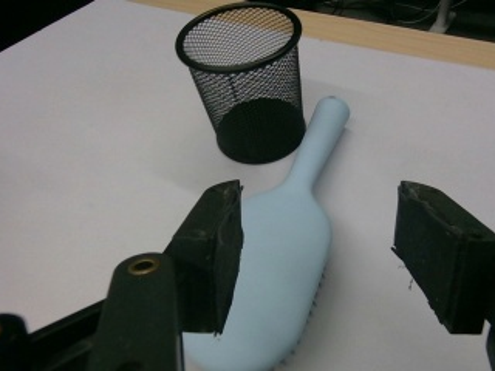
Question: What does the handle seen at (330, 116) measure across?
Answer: Maybe 2.3 cm.

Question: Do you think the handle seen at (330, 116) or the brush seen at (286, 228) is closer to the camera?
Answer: It's the brush.

